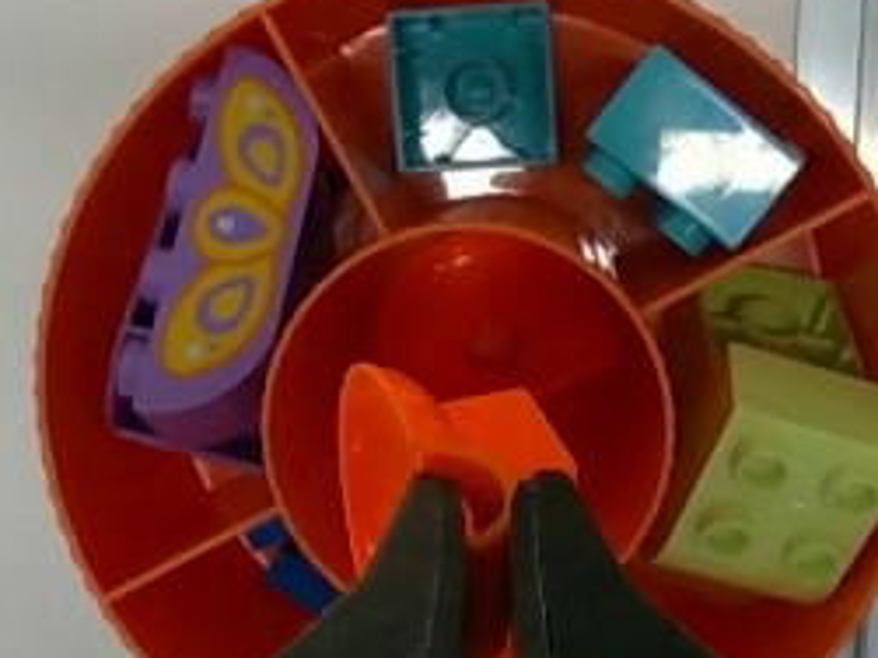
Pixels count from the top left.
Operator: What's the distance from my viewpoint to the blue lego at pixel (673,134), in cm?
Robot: 21.2
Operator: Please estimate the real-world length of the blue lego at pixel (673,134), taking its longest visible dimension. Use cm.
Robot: 2.9
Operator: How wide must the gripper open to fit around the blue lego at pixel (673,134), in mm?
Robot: 19
